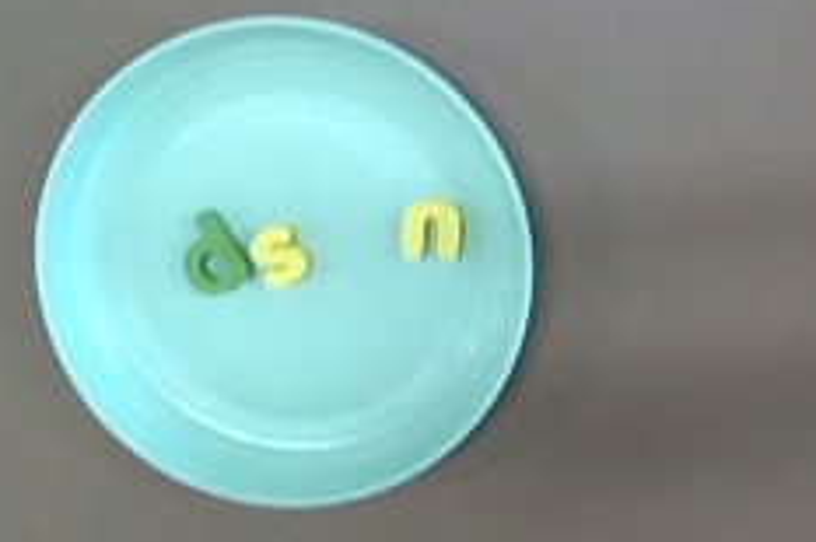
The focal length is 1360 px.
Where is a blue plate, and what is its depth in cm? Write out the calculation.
Pixel: (281, 215)
Edges: (36, 262), (530, 262)
Size in the image = 530 - 36 = 494 px
True size ≈ 19.9 cm
Distance = focal length × true size / size in the image = 1360 × 19.9 / 494 = 54.8 cm
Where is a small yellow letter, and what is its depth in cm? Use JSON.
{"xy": [429, 215], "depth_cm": 54.8}
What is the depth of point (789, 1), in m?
0.54
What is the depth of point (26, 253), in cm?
56.8
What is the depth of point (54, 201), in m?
0.54
